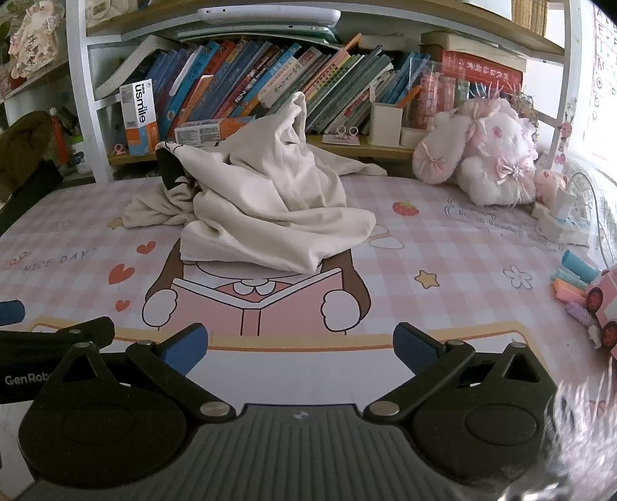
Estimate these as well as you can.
Depth-wise, of the pink-and-white plush rabbit @ <490, 154> and pixel <317, 368>, the nearer is pixel <317, 368>.
From the camera's viewpoint, the farther of pixel <304, 295> and pixel <491, 110> is pixel <491, 110>.
The pink-and-white plush rabbit @ <490, 154> and pixel <345, 210> are 26.5 cm apart.
Of pixel <172, 47> and pixel <208, 216>, the one sitting further away is pixel <172, 47>.
The difference in camera distance, pixel <336, 149> minus pixel <345, 210>, is 15.2 cm.
The distance separating pixel <317, 368> and pixel <336, 149> is roughly 38.4 cm.
